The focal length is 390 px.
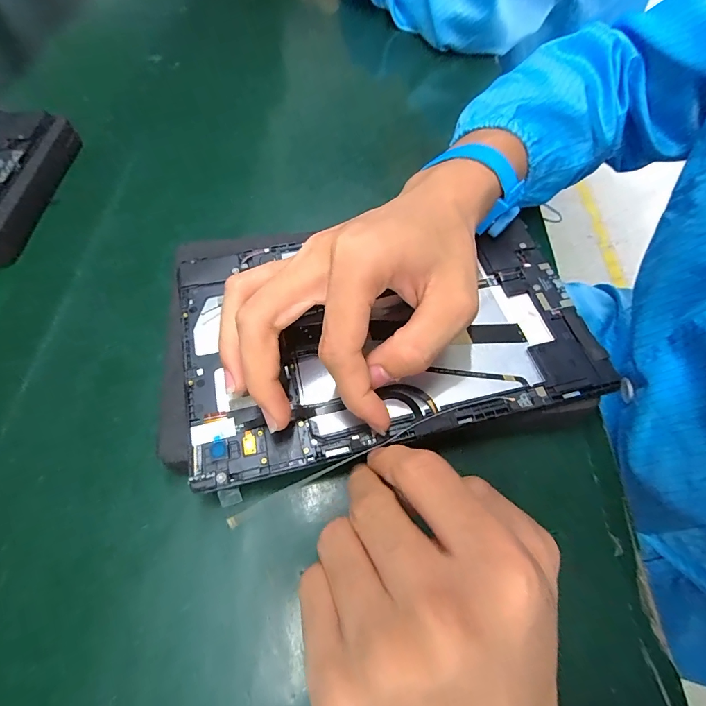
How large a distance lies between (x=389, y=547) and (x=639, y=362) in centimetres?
25.3

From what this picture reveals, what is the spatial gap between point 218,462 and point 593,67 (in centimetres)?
39.0

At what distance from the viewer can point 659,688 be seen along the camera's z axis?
0.586ft

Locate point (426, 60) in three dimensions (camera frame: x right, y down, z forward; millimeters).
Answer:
(88, -353, 476)

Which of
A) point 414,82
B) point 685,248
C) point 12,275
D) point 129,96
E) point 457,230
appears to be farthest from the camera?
point 129,96

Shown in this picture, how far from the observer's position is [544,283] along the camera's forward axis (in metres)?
0.257

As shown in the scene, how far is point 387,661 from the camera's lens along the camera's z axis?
4.20 inches

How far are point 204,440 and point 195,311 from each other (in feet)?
0.274

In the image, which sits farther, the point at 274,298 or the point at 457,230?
the point at 457,230

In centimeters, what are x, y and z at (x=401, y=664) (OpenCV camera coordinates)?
(1.3, 8.3, 10.5)

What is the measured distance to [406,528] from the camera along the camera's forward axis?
0.137m

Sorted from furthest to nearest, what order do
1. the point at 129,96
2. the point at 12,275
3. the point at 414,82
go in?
the point at 129,96
the point at 414,82
the point at 12,275

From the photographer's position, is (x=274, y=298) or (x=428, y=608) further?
(x=274, y=298)

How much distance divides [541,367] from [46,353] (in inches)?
11.96

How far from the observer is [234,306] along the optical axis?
191 millimetres

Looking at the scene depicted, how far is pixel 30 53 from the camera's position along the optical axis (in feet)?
2.016

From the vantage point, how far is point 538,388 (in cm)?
22.2

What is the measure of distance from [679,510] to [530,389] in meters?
0.124

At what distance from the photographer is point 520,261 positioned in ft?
0.878

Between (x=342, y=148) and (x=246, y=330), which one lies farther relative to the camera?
(x=342, y=148)

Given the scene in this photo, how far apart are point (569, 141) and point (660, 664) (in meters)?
0.312

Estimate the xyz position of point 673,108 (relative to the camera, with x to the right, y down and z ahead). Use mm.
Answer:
(232, -177, 286)

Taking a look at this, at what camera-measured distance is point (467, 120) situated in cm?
29.3
